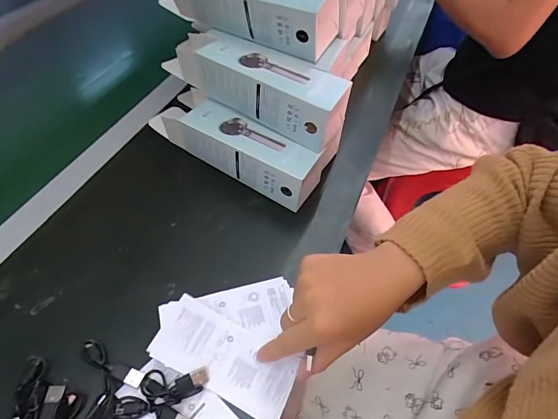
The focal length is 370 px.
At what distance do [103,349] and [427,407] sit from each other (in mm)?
343

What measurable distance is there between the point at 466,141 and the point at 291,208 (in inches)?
23.64

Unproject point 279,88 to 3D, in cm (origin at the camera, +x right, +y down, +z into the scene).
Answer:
(0.1, -12.1, 36.5)

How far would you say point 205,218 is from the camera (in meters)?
0.42

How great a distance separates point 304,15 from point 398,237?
23.2 centimetres

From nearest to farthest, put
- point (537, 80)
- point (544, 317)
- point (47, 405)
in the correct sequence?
1. point (47, 405)
2. point (544, 317)
3. point (537, 80)

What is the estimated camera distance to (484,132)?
81.5cm

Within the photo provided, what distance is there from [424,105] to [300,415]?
2.331 ft

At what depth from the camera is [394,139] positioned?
34.59 inches

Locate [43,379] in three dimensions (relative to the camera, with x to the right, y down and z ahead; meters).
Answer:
(-0.192, 0.138, 0.299)

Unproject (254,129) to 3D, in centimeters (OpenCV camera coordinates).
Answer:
(-2.8, -9.2, 42.1)

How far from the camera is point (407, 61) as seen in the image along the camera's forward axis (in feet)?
2.35

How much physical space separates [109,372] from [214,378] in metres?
0.09

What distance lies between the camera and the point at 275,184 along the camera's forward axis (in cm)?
40.7

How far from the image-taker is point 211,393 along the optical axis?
303 mm

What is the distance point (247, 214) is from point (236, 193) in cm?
3.2

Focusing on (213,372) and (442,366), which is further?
(442,366)

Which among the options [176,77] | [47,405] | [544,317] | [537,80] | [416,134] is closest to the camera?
[47,405]

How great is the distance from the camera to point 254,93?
38.9 cm

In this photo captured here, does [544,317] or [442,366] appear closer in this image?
[544,317]

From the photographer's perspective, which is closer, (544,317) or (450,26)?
(544,317)

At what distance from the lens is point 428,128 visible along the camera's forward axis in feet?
2.74

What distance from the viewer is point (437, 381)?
0.44 meters
